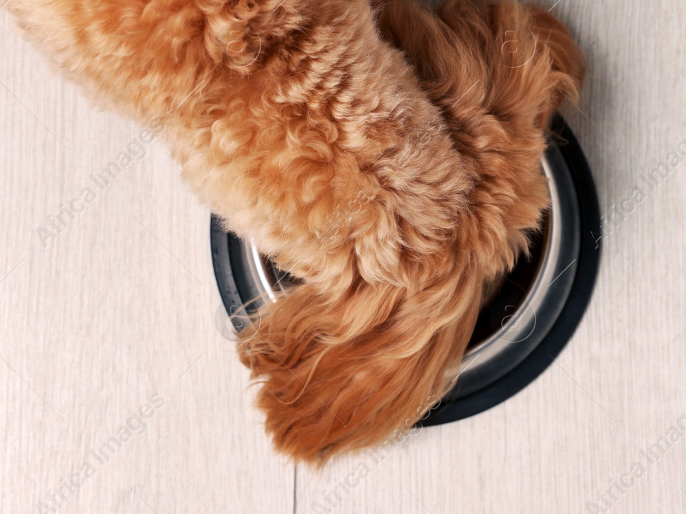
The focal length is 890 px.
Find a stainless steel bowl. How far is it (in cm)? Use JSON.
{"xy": [505, 315], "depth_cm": 48.7}
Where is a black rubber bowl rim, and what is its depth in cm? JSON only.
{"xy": [547, 345], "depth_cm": 50.1}
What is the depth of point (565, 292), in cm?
49.7
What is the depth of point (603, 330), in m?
0.508
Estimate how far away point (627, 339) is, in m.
0.508
